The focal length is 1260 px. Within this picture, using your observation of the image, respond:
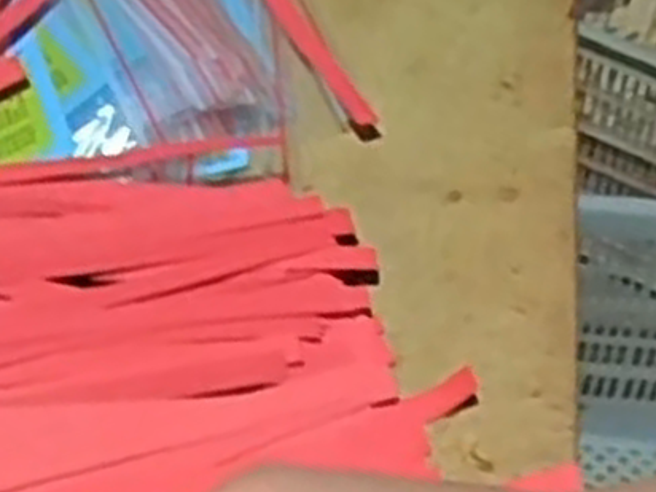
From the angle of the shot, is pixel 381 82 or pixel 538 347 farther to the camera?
pixel 381 82

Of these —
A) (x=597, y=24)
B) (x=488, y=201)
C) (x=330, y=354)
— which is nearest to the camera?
(x=330, y=354)

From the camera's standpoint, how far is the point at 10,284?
1.490ft

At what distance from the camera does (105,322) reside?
0.447m

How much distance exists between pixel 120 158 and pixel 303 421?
13.7cm

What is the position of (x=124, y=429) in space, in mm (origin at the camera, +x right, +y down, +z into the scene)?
(-69, 62, 425)

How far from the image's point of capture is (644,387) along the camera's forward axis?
50.31 inches

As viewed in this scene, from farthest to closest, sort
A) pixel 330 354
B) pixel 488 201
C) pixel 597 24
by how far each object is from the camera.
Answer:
pixel 597 24 > pixel 488 201 > pixel 330 354

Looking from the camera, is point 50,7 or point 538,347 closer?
point 538,347

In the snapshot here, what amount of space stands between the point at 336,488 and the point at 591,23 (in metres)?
1.349

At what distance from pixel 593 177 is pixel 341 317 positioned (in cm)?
101.4

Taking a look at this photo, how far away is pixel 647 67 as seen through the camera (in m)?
1.254

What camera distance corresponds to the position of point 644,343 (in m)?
1.247

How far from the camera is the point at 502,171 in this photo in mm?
513

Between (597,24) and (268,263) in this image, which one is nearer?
(268,263)

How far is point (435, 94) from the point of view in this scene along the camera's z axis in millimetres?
549

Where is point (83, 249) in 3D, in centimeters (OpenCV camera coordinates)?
(-9.1, 0.1, 46.7)

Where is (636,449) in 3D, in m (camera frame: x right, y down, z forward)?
(0.325, 0.215, 1.321)

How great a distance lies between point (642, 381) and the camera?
1274 millimetres

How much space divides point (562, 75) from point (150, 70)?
177mm

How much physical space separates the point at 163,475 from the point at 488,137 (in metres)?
0.204

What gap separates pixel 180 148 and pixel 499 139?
0.131 metres

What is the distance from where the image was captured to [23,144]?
19.85 inches
